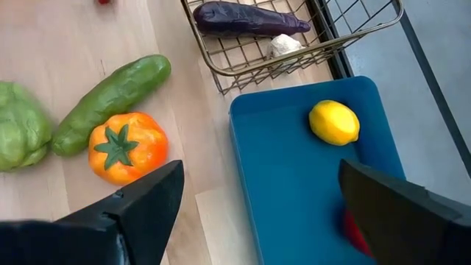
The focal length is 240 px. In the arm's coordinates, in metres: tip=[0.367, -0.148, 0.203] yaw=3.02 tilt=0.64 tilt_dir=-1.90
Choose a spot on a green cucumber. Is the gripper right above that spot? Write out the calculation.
Green cucumber: at (135, 80)
Spot straight below the gripper: (219, 189)
Offset right in the picture ≈ -0.104 m
Offset up in the picture ≈ 0.121 m
Picture right, in the arm's axes = (cos(yaw), sin(yaw)) = (cos(3.02), sin(3.02)) = (-0.993, 0.121)
Picture up, in the arm's axes = (-sin(yaw), cos(yaw)) = (-0.121, -0.993)
Move = offset right × picture right + offset up × picture up = -0.104 × (-0.993, 0.121) + 0.121 × (-0.121, -0.993) = (0.089, -0.133) m
New position = tip + move = (0.367, -0.148) + (0.089, -0.133) = (0.456, -0.281) m
Distance to move = √(0.089² + (-0.133)²) = 0.160 m
Lined up (within 0.02 m)? 0.160 ≥ 0.02, so no
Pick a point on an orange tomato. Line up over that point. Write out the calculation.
Orange tomato: at (128, 144)
Spot straight below the gripper: (219, 189)
Offset right in the picture ≈ -0.098 m
Offset up in the picture ≈ 0.041 m
Picture right, in the arm's axes = (cos(yaw), sin(yaw)) = (cos(3.02), sin(3.02)) = (-0.993, 0.121)
Picture up, in the arm's axes = (-sin(yaw), cos(yaw)) = (-0.121, -0.993)
Move = offset right × picture right + offset up × picture up = -0.098 × (-0.993, 0.121) + 0.041 × (-0.121, -0.993) = (0.092, -0.053) m
New position = tip + move = (0.367, -0.148) + (0.092, -0.053) = (0.459, -0.201) m
Distance to move = √(0.092² + (-0.053)²) = 0.106 m
Lined up to begin with (within 0.02 m)? 0.106 ≥ 0.02, so no
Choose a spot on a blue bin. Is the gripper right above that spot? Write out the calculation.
Blue bin: at (288, 162)
Spot straight below the gripper: (219, 189)
Offset right in the picture ≈ 0.093 m
Offset up in the picture ≈ 0.037 m
Picture right, in the arm's axes = (cos(yaw), sin(yaw)) = (cos(3.02), sin(3.02)) = (-0.993, 0.121)
Picture up, in the arm's axes = (-sin(yaw), cos(yaw)) = (-0.121, -0.993)
Move = offset right × picture right + offset up × picture up = 0.093 × (-0.993, 0.121) + 0.037 × (-0.121, -0.993) = (-0.097, -0.025) m
New position = tip + move = (0.367, -0.148) + (-0.097, -0.025) = (0.270, -0.173) m
Distance to move = √((-0.097)² + (-0.025)²) = 0.100 m
Lined up (within 0.02 m)? 0.100 ≥ 0.02, so no
